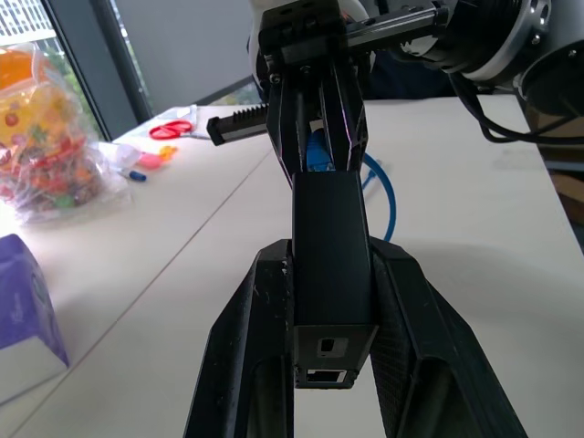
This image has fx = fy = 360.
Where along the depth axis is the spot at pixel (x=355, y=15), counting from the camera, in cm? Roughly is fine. Looks like 19 cm.
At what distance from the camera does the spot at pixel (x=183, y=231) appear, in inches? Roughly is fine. The camera is 17 in from the spot at pixel (x=183, y=231).
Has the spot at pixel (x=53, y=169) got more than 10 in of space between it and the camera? yes
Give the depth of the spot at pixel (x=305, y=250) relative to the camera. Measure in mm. Around 85 mm.
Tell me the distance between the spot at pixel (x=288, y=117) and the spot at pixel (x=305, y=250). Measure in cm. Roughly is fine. 8 cm
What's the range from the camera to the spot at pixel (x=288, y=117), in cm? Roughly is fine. About 15 cm.
